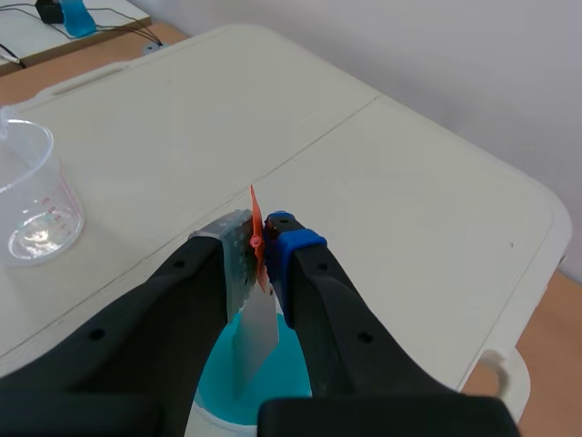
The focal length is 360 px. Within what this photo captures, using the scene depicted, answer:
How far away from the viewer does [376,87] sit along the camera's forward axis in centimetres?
65.0

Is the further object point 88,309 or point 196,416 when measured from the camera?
point 88,309

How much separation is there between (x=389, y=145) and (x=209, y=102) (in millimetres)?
226

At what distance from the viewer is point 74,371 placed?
0.055 meters

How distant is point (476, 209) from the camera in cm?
37.7

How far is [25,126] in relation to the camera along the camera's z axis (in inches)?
10.75

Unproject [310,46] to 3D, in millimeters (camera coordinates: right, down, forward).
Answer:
(27, -333, 695)

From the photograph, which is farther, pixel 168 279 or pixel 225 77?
pixel 225 77

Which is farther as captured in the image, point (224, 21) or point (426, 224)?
point (224, 21)

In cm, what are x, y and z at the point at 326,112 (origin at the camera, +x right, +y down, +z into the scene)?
(3.7, -13.1, 44.9)

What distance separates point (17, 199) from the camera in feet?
0.760

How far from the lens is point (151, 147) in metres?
0.386

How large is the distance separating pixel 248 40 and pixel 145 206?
1.065 ft

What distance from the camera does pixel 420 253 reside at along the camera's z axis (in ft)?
1.112

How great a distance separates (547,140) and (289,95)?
377 mm

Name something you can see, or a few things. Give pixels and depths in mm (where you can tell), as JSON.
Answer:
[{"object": "blue solution", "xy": [218, 386], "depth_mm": 232}, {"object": "clear beaker", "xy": [30, 195]}, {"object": "plate", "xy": [289, 371], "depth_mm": 243}, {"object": "orange handle", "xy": [257, 239], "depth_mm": 124}]

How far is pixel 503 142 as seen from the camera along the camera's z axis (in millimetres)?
552

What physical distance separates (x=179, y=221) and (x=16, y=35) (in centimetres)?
86.6
